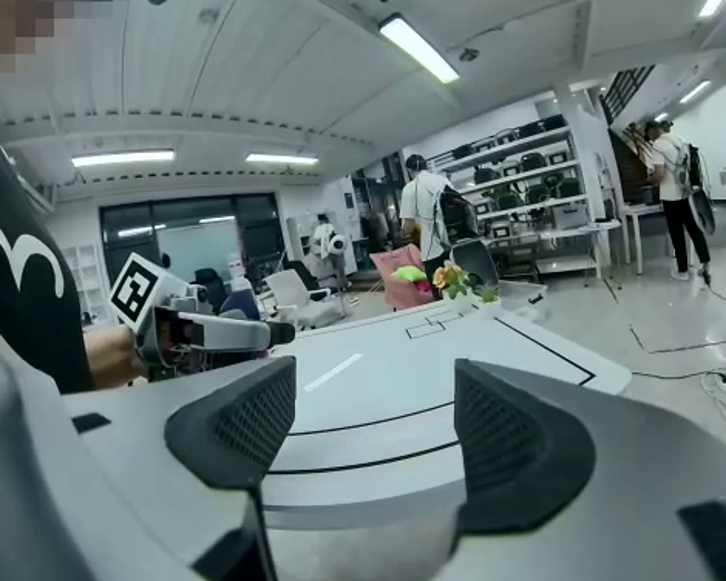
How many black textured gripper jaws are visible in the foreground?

Two jaws

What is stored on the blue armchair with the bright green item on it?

The chair holding the bright green item is pink, not blue.

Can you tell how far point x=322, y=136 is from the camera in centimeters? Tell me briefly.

Looks like 332 cm.

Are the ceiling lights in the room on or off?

On

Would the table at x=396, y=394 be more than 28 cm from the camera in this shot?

yes

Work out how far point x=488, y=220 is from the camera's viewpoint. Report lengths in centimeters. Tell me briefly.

Depth: 311 cm.

